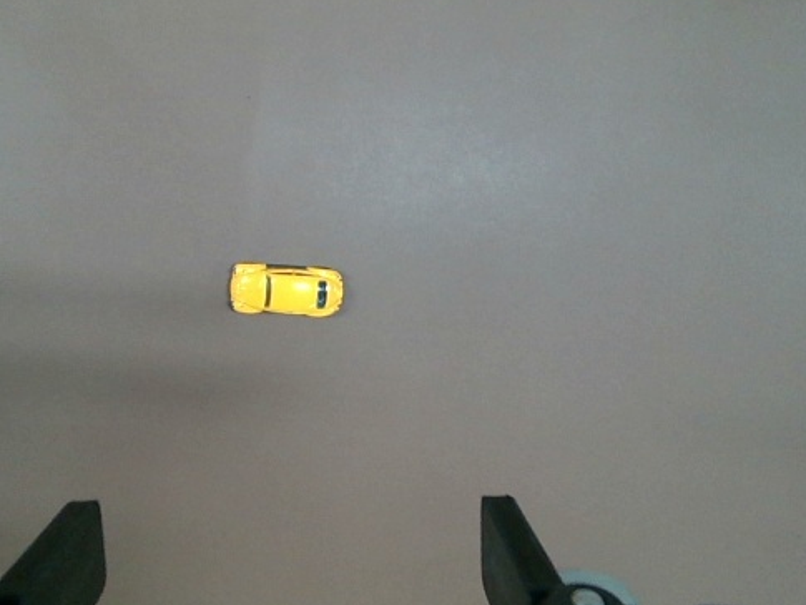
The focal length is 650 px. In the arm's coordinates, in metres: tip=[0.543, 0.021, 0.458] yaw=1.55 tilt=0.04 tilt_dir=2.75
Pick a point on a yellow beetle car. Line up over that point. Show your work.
Yellow beetle car: at (308, 291)
Spot straight below the gripper: (313, 303)
Error right in the picture ≈ -0.004 m
Error up in the picture ≈ 0.011 m
Picture right, in the arm's axes = (cos(yaw), sin(yaw)) = (cos(1.55), sin(1.55)) = (0.021, 1.000)
Picture up, in the arm's axes = (-sin(yaw), cos(yaw)) = (-1.000, 0.021)
Move = error right * picture right + error up * picture up = -0.004 * (0.021, 1.000) + 0.011 * (-1.000, 0.021) = (-0.011, -0.004) m
Target = tip + move = (0.543, 0.021) + (-0.011, -0.004) = (0.532, 0.017) m
Distance to move = sqrt((-0.011)^2 + (-0.004)^2) = 0.012 m
Lined up to begin with (within 0.02 m)? 0.012 < 0.02, so yes
